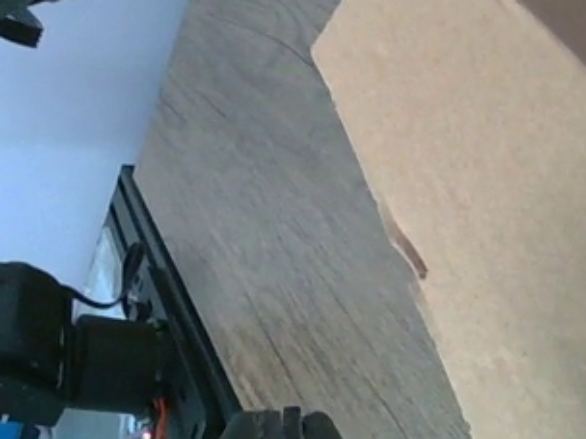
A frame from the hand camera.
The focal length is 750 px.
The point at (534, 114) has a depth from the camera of 0.127 metres.
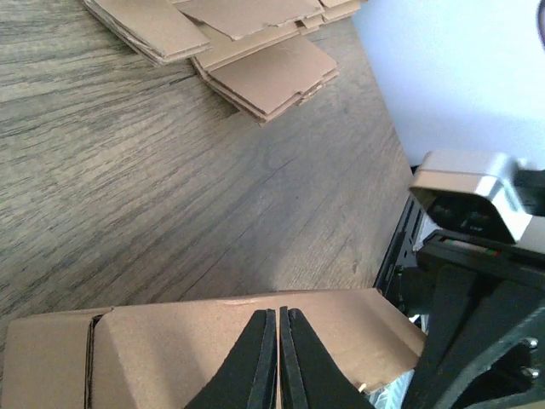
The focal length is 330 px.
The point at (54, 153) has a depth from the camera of 0.173 metres.
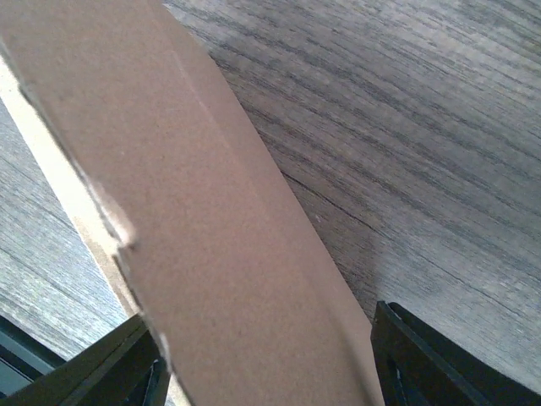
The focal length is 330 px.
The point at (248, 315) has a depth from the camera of 0.075 metres.
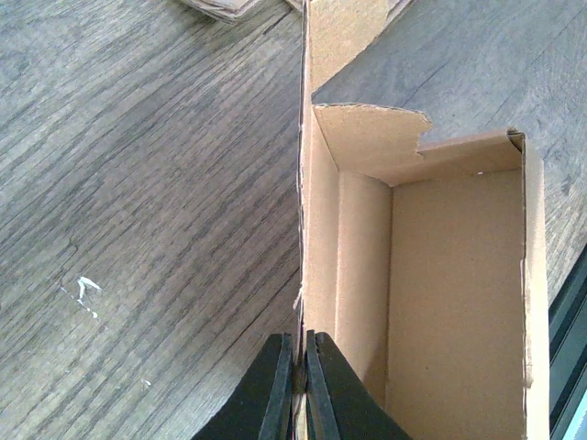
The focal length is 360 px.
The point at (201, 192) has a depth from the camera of 0.217 metres.
